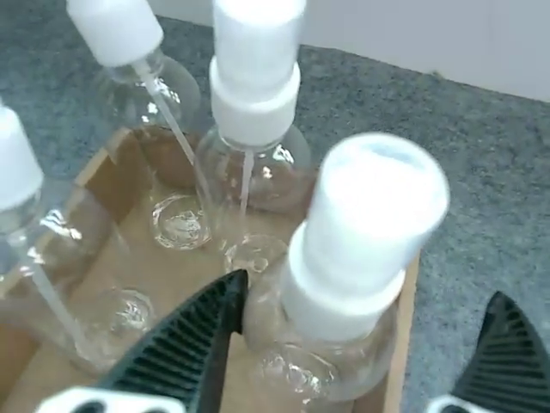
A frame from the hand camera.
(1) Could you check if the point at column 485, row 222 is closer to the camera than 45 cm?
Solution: Yes
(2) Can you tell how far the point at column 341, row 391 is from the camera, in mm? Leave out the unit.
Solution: 94
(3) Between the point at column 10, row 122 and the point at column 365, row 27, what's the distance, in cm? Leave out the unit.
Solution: 25.5
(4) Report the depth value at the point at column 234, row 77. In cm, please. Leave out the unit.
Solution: 8.5
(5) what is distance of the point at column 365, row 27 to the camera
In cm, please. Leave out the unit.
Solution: 28.0
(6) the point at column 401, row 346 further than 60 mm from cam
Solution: Yes
